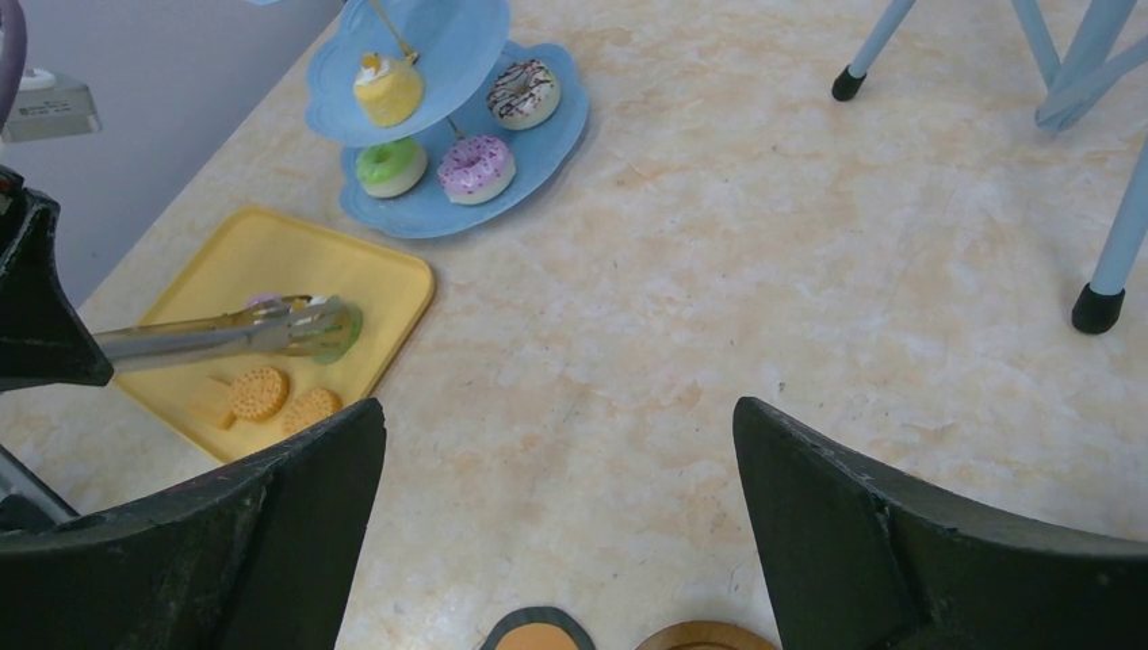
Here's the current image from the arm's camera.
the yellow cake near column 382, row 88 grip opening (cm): 5.5
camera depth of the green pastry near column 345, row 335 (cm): 48.0
